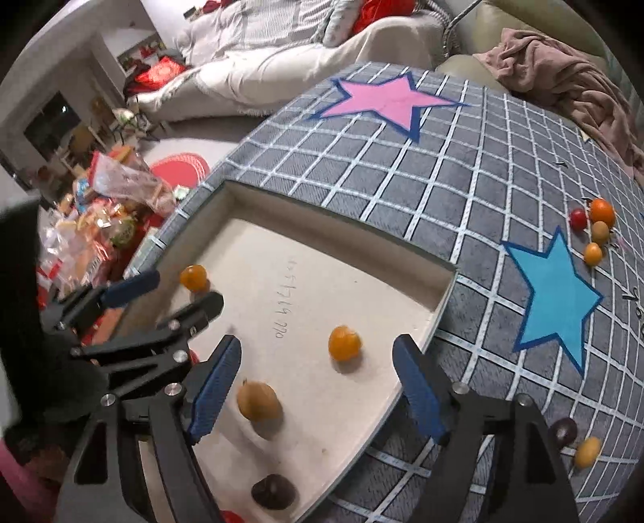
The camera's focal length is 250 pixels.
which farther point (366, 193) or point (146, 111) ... Point (146, 111).
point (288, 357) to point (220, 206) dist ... 15.3 centimetres.
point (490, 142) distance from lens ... 20.8 centimetres.
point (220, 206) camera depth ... 21.9 centimetres.
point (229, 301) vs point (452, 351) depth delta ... 5.0 centimetres.
